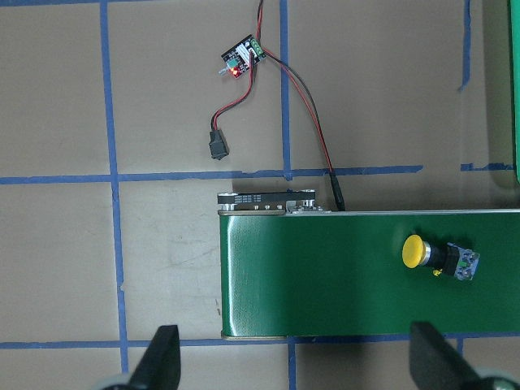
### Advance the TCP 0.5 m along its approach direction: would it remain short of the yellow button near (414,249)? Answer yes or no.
No

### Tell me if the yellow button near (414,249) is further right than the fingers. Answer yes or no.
Yes

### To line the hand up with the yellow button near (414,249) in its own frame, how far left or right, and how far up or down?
Right 0.162 m, down 0.035 m

